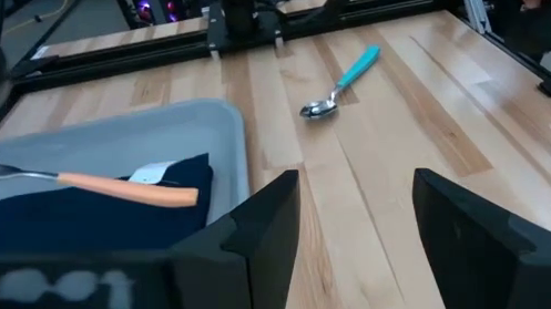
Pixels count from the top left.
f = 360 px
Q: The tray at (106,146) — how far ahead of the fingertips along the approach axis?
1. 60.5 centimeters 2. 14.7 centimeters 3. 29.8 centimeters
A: 3.
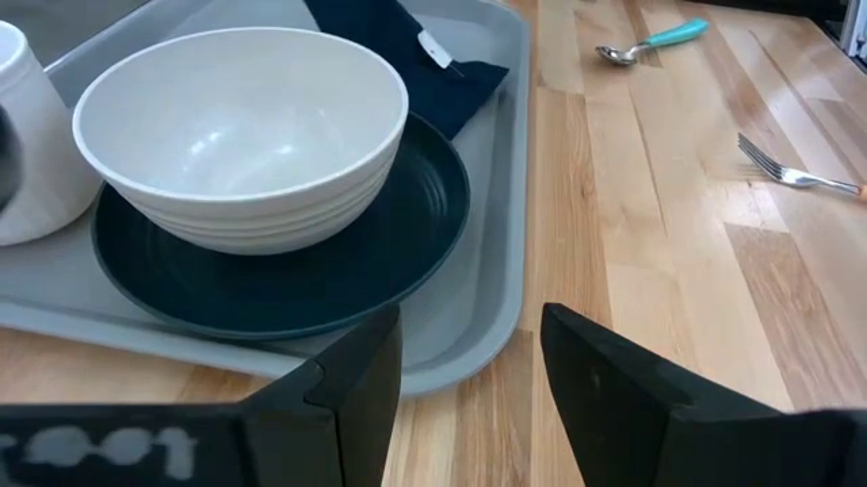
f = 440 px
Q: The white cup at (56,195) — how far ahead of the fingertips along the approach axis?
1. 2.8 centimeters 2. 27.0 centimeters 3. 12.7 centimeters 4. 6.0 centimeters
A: 3.
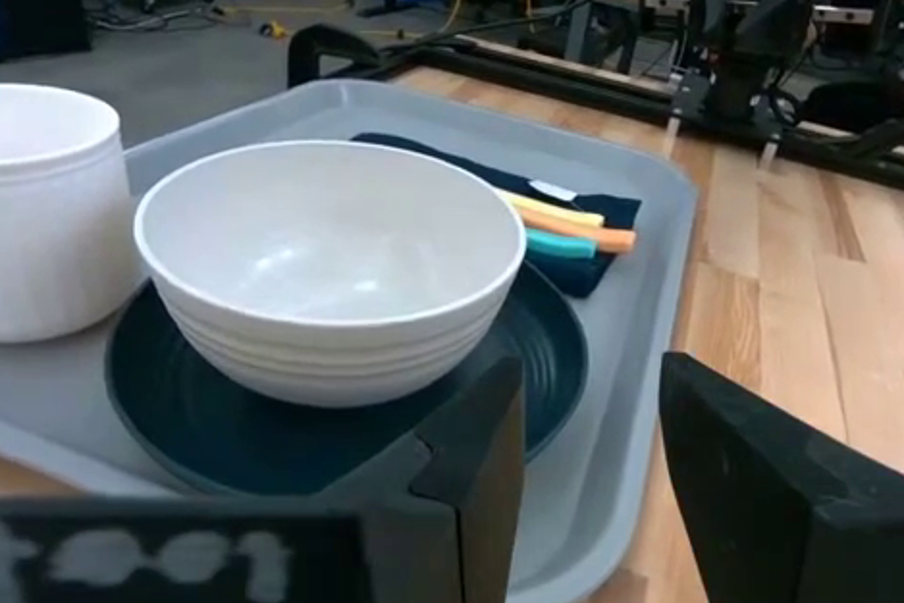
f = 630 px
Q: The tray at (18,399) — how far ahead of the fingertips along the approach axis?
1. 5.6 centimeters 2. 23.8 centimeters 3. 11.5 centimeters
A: 3.
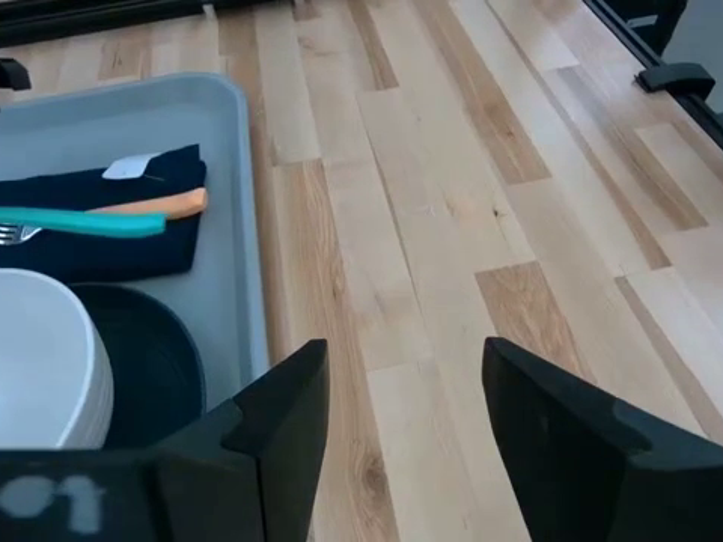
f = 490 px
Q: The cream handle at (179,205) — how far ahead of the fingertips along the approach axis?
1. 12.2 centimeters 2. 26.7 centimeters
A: 2.
